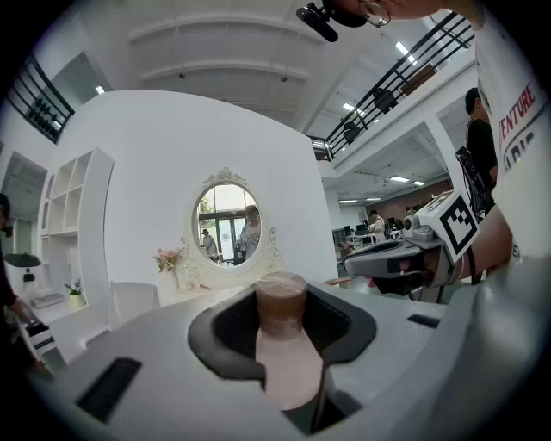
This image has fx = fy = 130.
Of pixel (199, 198) and pixel (316, 127), the one sitting further away is pixel (316, 127).
Between pixel (320, 116) and pixel (269, 196), the one more in the foreground is pixel (269, 196).
Pixel (207, 197) lies at roughly 33.0 inches from the camera.
From where the picture was taken, pixel (188, 139) is about 32.2 inches away.
The depth at pixel (318, 262) is 39.5 inches.
The Euclidean distance from pixel (318, 262) to pixel (199, 198) measures 40.0 inches.
Taking depth into account, pixel (188, 139) and pixel (320, 116) are 193.7 inches apart.
